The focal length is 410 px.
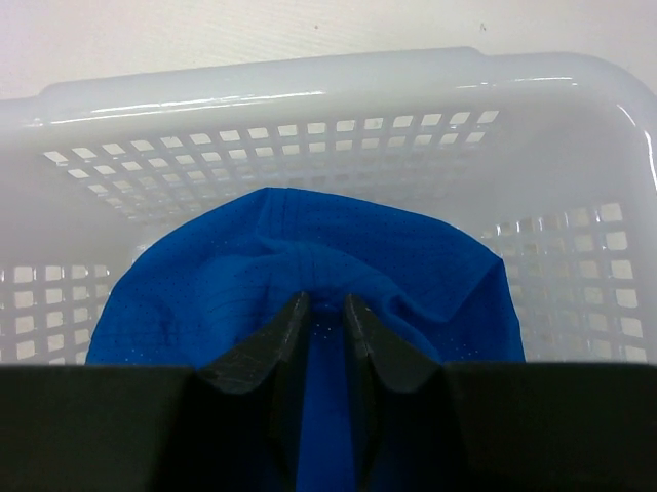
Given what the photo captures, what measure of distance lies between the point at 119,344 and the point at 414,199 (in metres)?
0.153

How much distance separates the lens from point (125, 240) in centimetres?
21.2

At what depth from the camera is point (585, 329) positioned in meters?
0.158

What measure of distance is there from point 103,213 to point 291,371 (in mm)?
143

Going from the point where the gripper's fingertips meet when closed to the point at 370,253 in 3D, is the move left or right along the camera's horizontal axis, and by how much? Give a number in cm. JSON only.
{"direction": "right", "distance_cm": 2.2}

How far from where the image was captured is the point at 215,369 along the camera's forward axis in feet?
0.257

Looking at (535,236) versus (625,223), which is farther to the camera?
(535,236)

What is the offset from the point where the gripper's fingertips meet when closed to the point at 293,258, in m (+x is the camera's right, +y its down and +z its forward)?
(-0.010, -0.013, 0.012)

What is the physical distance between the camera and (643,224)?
0.435 feet

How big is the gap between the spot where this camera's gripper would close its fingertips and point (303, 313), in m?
0.029

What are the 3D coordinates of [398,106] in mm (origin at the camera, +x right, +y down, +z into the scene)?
(24, -46, 134)

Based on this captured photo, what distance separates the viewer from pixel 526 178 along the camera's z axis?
0.167 meters

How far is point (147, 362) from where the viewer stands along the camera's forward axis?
16.9 cm

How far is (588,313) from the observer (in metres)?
0.156

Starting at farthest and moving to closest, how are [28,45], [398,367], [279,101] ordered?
[28,45]
[279,101]
[398,367]

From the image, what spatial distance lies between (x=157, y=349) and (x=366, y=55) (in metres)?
0.142

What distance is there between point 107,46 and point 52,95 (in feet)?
0.431

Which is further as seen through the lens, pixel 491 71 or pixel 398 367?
pixel 491 71

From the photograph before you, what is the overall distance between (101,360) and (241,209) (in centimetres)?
8.7

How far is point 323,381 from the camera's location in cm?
15.9

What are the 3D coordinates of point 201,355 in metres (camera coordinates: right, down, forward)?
(-0.052, 0.046, 0.167)

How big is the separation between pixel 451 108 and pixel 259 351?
102 mm

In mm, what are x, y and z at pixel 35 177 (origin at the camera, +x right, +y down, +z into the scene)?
(-106, -24, 146)

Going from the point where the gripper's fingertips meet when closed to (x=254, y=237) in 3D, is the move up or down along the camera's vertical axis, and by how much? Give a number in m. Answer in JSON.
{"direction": "up", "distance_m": 0.022}

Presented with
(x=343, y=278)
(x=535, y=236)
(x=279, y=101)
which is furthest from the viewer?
(x=535, y=236)

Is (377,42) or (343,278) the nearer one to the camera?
(343,278)

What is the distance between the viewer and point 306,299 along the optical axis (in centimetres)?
13.8
